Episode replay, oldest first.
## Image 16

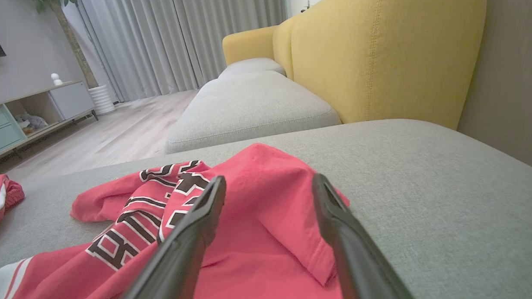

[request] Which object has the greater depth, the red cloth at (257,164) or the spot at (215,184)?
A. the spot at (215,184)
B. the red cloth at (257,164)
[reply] B
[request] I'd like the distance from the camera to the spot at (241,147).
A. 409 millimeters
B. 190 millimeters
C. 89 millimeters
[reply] A
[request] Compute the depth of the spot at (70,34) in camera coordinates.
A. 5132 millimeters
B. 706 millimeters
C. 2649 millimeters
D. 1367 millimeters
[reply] C
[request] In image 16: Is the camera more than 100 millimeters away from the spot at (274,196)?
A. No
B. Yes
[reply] B
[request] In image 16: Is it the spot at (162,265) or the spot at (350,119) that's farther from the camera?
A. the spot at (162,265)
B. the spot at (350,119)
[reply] B
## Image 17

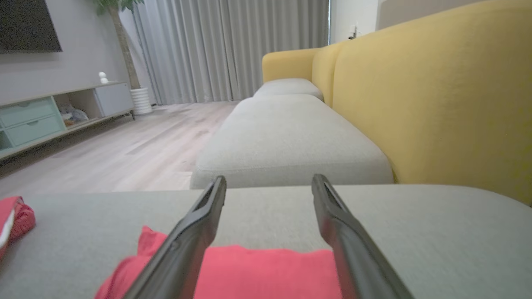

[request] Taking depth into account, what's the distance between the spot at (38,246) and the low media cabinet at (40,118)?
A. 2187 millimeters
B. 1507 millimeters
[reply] A
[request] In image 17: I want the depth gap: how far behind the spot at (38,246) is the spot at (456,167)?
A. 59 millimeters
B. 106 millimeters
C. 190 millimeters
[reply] C
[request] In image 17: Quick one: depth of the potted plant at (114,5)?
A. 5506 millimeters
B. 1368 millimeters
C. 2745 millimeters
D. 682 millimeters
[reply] C
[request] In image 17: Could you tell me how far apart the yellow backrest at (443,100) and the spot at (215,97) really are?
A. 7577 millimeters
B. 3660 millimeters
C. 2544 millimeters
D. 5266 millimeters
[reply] B
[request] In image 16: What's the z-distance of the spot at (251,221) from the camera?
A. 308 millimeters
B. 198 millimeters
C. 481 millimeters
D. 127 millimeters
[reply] B
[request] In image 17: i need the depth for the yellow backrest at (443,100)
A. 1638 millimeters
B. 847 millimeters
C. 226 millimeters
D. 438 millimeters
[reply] D
